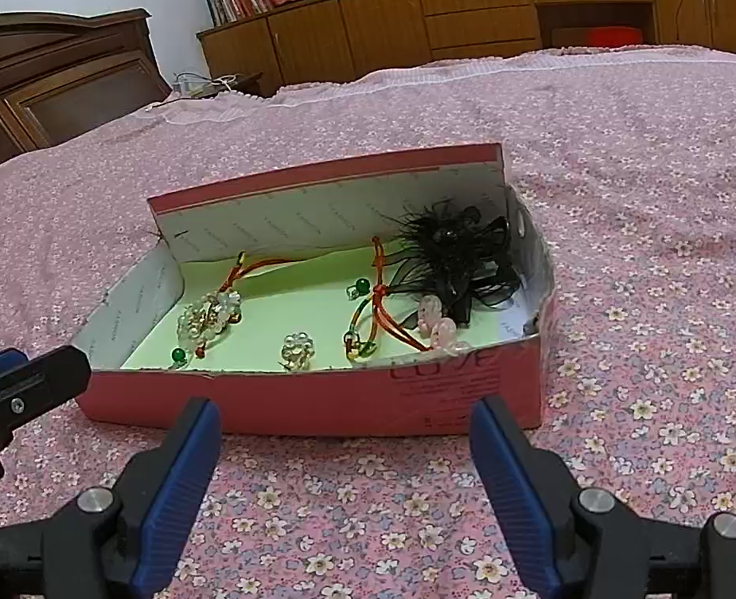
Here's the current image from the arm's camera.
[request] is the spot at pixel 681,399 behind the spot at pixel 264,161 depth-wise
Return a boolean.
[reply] False
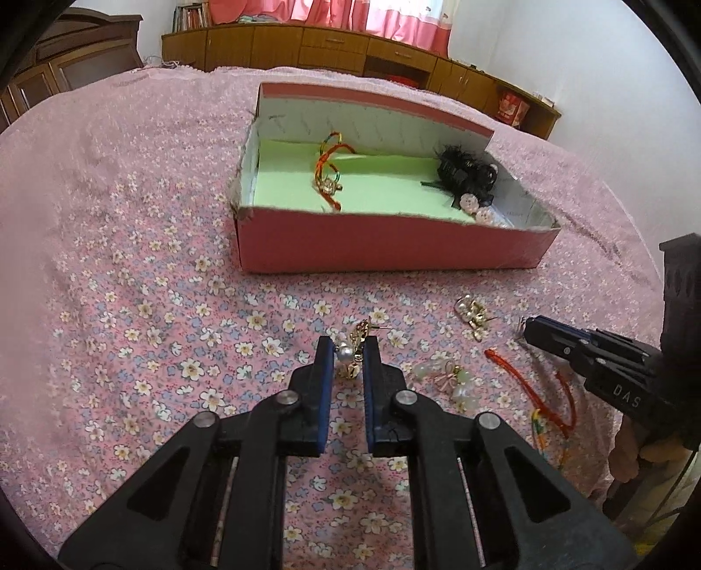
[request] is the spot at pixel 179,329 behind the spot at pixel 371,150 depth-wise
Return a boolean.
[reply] False
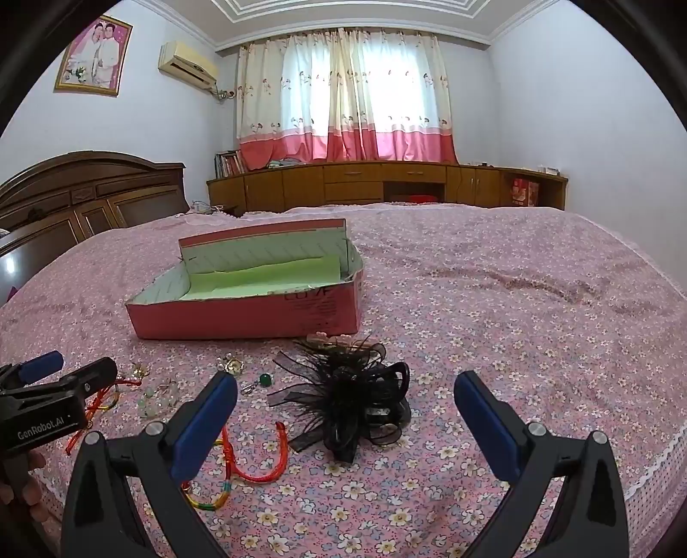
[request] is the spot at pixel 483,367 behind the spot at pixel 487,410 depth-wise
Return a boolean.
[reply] True
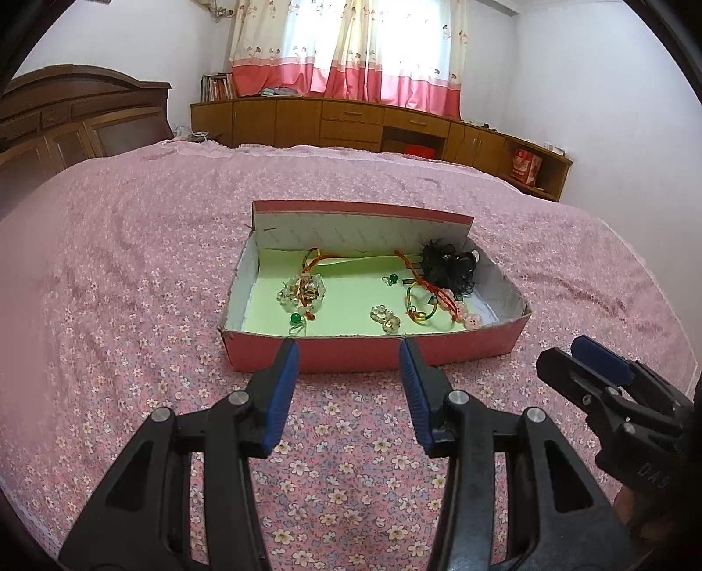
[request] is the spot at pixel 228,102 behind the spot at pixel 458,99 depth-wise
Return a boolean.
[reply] False
